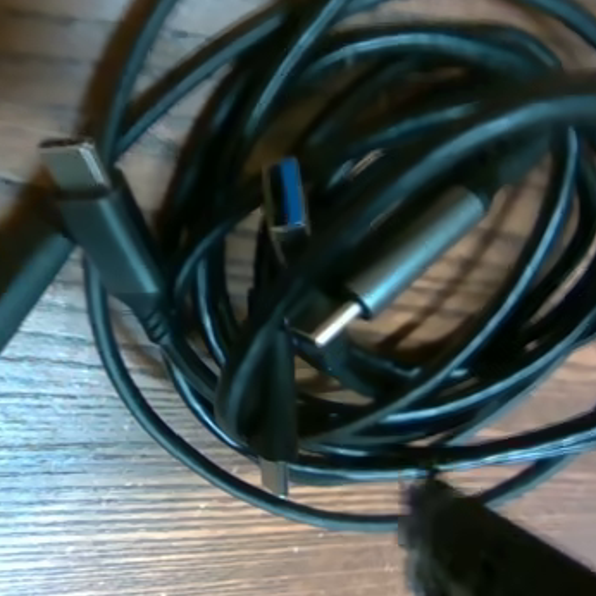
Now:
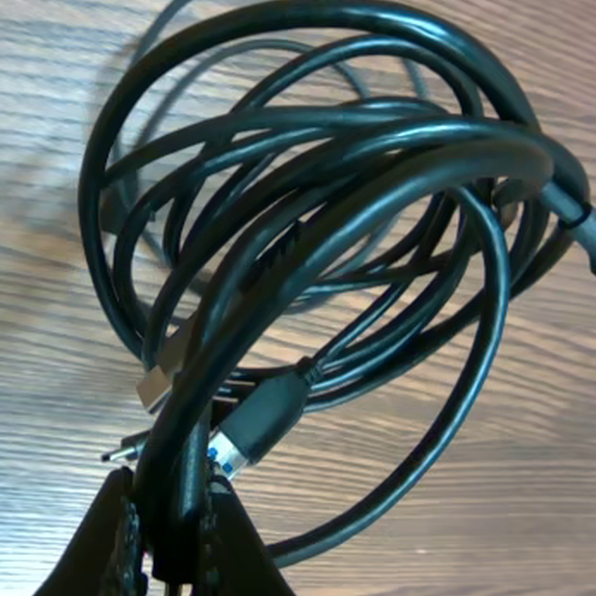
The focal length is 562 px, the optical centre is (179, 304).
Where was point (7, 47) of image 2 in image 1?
out of view
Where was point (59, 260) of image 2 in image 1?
hidden
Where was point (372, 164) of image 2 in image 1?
on the gripper
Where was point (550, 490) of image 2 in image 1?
out of view
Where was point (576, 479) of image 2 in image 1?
out of view
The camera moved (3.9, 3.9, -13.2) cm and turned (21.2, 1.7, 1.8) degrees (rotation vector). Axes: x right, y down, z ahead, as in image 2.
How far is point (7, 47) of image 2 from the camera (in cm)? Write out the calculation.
Same point in image 1: out of view, so can't triangulate
Estimated depth ≈ 22.1 cm
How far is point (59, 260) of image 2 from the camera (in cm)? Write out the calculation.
Same point in image 1: hidden, so can't triangulate
Estimated depth ≈ 23.8 cm
